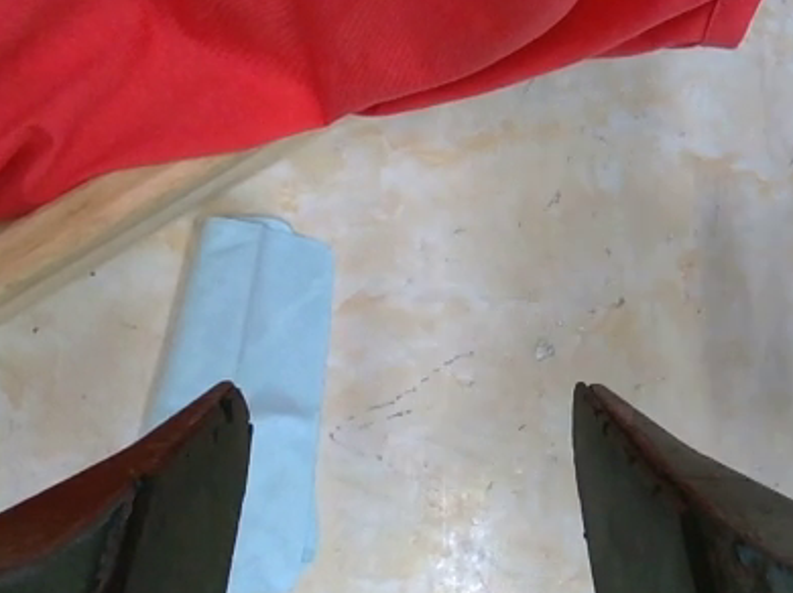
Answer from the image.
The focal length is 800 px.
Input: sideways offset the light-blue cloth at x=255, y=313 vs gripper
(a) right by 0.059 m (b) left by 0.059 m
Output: b
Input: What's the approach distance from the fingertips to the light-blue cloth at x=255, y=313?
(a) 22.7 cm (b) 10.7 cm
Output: b
